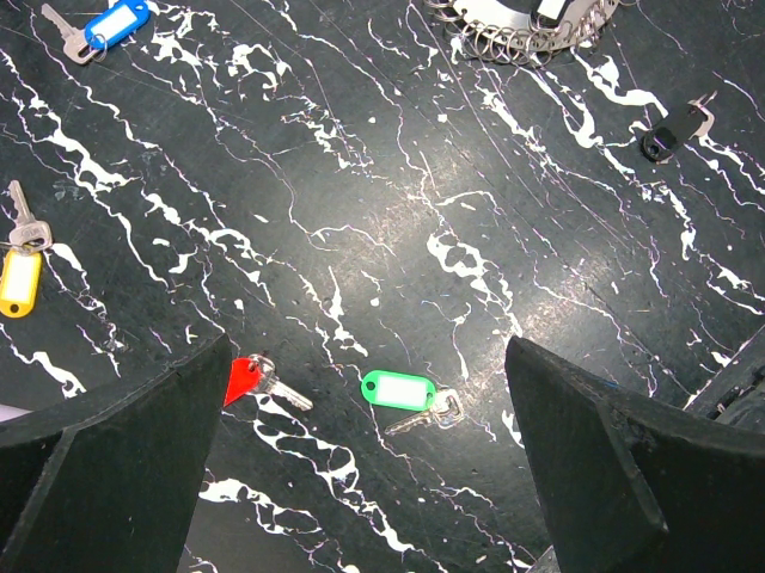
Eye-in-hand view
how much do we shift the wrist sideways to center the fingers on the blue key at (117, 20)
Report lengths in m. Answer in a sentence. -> To line the gripper up with the blue key at (117, 20), it needs to move 0.177 metres left.
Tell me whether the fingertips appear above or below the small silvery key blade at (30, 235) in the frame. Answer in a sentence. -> The fingertips appear below the small silvery key blade at (30, 235) in the frame.
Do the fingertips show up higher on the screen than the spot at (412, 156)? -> No.
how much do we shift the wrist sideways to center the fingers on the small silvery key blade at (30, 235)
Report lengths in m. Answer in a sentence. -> To be in line with the small silvery key blade at (30, 235), the fingertips should slide 0.230 metres left.
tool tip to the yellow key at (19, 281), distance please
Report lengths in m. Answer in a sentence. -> From the end effector fingertips to the yellow key at (19, 281) it is 0.284 metres.
